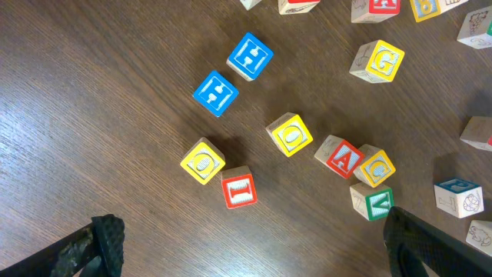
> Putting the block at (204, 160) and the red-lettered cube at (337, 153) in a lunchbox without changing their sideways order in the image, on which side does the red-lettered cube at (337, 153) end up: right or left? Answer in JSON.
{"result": "right"}
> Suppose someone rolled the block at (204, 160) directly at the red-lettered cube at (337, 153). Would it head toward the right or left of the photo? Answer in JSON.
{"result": "right"}
